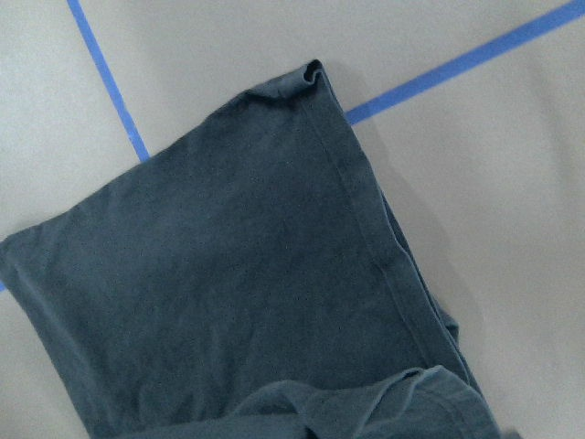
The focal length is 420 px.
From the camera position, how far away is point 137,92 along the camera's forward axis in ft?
1.065

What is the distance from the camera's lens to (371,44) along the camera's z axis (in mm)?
265

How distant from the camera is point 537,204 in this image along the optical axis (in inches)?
9.96

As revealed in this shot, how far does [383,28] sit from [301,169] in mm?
101

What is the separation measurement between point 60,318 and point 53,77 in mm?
208

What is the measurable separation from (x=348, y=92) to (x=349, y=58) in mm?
21

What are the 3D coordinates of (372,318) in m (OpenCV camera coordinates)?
(0.054, 0.069, 0.290)

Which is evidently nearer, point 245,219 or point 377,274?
point 377,274

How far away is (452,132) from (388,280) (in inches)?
4.04

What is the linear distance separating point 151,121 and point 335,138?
0.486 feet

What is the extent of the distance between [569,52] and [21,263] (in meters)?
0.449

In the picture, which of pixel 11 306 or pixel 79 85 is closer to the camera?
pixel 79 85

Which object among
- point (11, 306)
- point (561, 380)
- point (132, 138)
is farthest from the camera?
point (11, 306)

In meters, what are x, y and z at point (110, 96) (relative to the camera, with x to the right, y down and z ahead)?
(-0.145, -0.096, 0.333)

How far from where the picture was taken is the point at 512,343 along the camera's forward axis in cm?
27.2

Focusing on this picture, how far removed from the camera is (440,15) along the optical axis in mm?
251

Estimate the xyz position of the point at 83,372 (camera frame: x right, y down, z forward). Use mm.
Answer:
(-189, 139, 380)

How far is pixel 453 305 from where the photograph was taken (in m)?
0.279

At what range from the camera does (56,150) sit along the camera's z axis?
360 millimetres

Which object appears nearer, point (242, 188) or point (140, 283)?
point (242, 188)

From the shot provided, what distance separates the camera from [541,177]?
0.819 ft

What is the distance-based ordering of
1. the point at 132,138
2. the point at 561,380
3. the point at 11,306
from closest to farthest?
the point at 561,380
the point at 132,138
the point at 11,306

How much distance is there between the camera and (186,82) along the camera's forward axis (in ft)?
1.017
